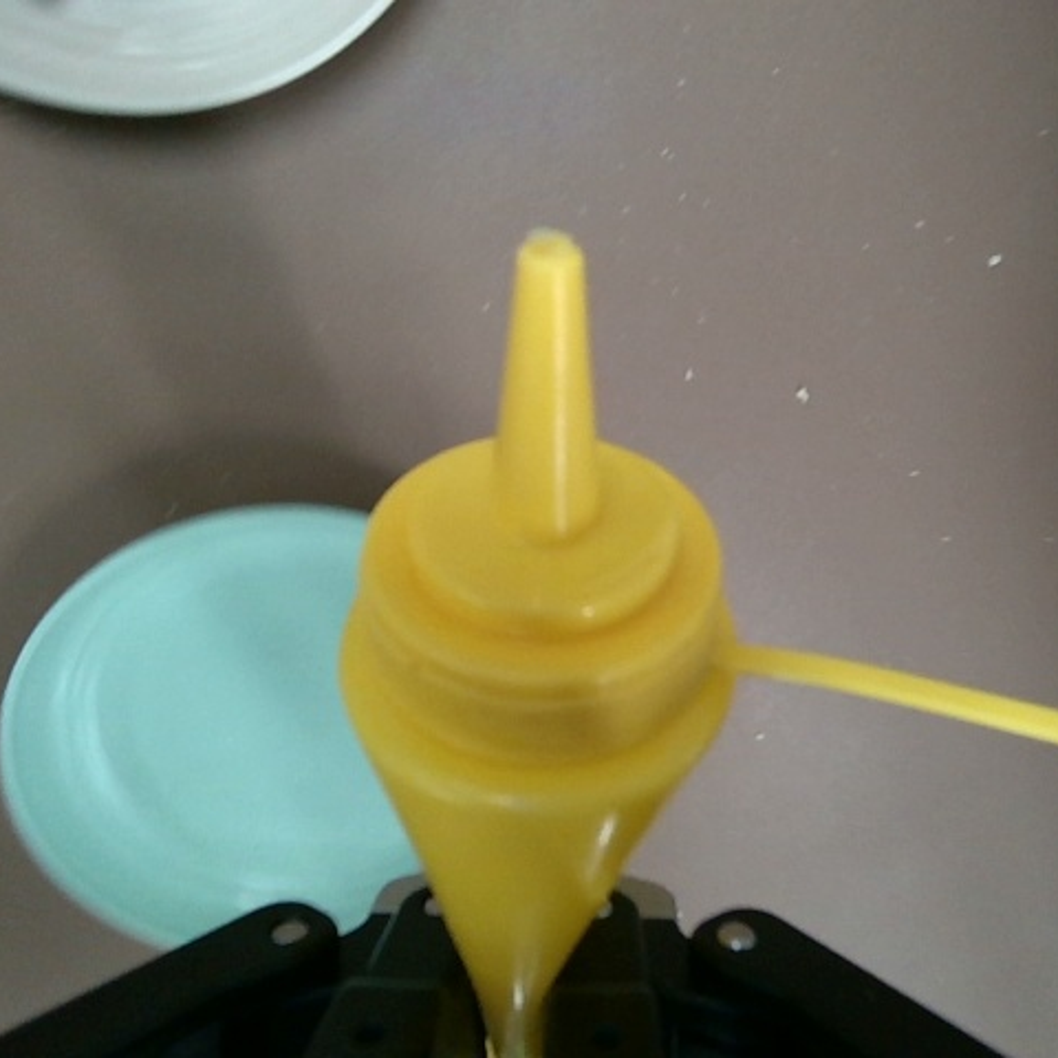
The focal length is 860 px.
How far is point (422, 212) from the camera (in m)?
0.277
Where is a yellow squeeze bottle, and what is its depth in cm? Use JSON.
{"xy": [538, 629], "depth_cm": 10.5}
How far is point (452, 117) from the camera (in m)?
0.268
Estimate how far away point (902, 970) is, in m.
0.464
